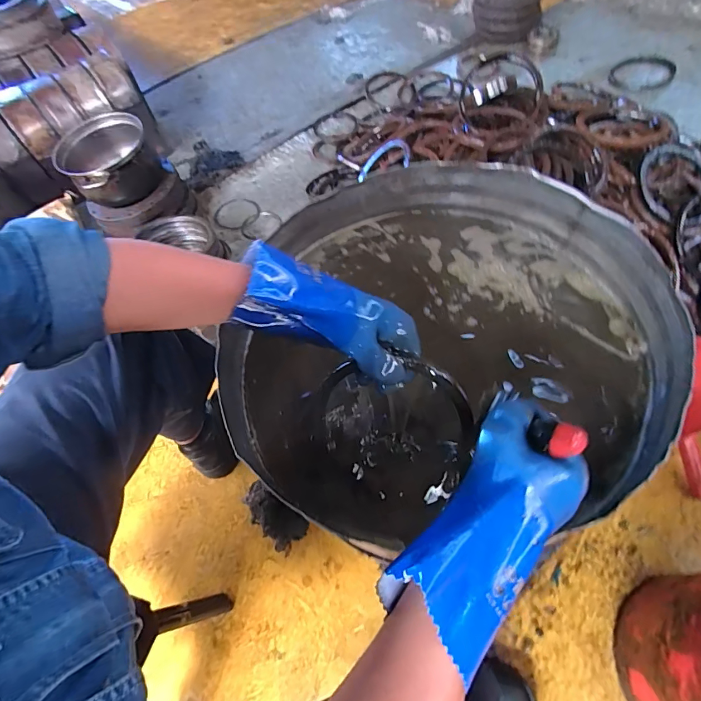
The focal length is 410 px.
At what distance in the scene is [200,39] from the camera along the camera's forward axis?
6.547 ft

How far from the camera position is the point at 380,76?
1476mm

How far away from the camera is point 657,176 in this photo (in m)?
0.94

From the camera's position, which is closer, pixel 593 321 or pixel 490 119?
pixel 593 321

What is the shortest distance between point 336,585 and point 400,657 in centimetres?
51.8

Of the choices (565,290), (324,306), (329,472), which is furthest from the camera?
(565,290)

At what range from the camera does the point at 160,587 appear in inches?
29.67

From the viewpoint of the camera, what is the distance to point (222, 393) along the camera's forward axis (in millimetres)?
540

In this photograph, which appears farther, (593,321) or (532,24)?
(532,24)

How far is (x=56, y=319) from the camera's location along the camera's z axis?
299 mm

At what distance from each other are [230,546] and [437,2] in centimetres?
246.0

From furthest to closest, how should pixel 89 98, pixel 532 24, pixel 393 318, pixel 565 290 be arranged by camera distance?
pixel 532 24, pixel 89 98, pixel 565 290, pixel 393 318

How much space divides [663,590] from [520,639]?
219mm

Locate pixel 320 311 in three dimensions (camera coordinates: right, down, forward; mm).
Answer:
(-29, -36, 381)

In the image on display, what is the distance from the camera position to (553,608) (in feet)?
2.15

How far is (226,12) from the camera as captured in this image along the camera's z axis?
211.3 centimetres

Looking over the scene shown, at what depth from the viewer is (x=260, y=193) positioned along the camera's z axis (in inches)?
49.17

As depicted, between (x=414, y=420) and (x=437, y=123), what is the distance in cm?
89.9

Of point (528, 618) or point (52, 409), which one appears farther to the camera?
point (528, 618)

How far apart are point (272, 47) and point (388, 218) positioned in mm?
1637

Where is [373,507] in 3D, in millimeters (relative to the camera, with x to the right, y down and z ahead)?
(29, 197, 509)

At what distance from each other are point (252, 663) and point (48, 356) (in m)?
0.62

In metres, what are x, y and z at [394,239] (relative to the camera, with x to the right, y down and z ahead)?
(0.076, -0.194, 0.709)
